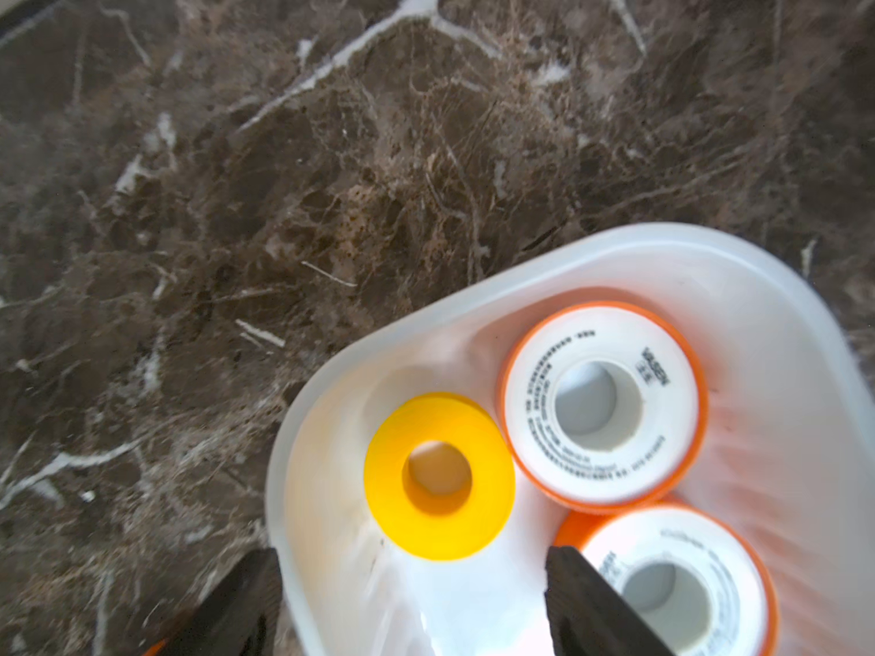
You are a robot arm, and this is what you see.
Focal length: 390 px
Tell me which way, left or right, the TCP should go for the plain yellow roll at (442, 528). right
Could you tell me how far to the left or right the white storage box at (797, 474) is from the fingers? Use centimeters. 11.7 centimetres right
So how far away from us is the plain yellow roll in this picture? Use centimeters. 14.9 centimetres
In the gripper frame, how far must I translate up or down so I'm aligned with the white storage box? Use centimeters. 0.3 centimetres up
Ignoring left-right and up-down, how far ahead of the fingers along the approach axis is the white storage box? Use centimeters. 2.5 centimetres
